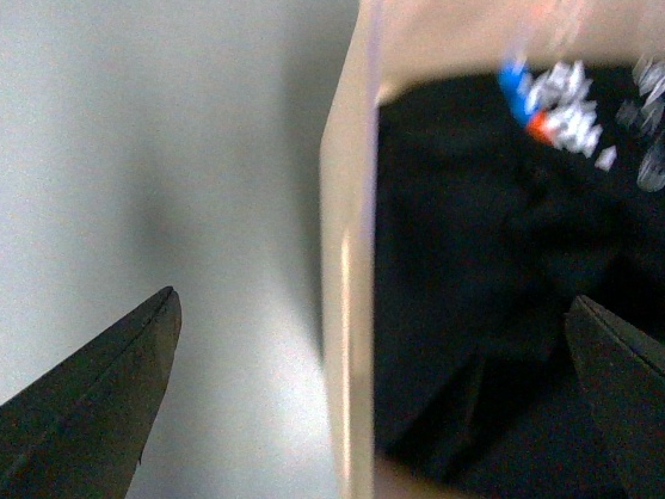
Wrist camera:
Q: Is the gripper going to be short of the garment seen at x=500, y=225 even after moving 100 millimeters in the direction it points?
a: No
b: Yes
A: b: Yes
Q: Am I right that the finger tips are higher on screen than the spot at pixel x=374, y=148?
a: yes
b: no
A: b: no
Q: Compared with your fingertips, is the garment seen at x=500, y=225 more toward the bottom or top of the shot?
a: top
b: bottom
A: a: top
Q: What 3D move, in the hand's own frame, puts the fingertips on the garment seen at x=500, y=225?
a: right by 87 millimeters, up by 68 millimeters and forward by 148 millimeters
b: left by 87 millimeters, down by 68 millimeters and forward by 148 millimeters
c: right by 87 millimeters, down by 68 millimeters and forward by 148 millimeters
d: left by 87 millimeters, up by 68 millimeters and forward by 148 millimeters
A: c: right by 87 millimeters, down by 68 millimeters and forward by 148 millimeters
